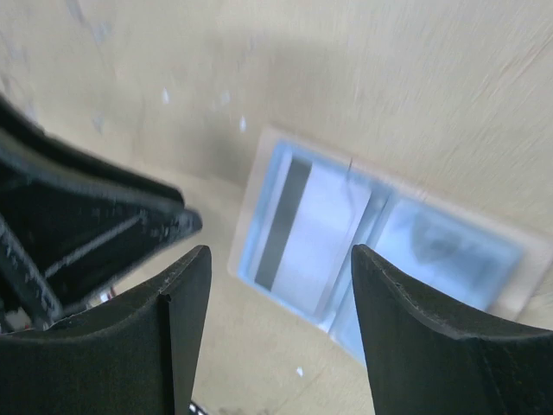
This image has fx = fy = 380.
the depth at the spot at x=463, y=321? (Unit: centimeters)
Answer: 7.2 cm.
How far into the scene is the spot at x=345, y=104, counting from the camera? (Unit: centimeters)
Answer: 20.0 cm.
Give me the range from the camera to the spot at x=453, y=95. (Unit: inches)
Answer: 6.8 in.
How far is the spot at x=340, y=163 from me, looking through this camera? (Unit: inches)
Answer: 8.1 in.
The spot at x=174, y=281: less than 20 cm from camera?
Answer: Yep.
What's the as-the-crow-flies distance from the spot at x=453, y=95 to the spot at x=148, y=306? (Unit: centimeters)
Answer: 15.9 cm.
